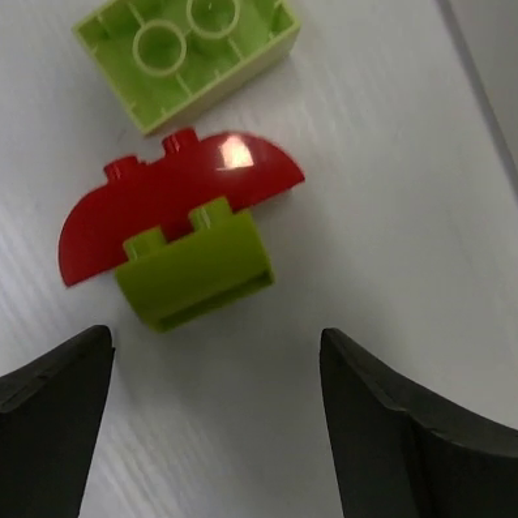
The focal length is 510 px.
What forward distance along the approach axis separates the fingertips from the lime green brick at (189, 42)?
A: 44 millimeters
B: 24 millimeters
A
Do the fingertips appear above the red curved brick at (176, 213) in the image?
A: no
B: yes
A
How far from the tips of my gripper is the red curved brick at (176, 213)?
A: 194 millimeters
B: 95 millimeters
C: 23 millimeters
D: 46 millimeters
D
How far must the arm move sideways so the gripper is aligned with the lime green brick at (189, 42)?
5 millimeters left
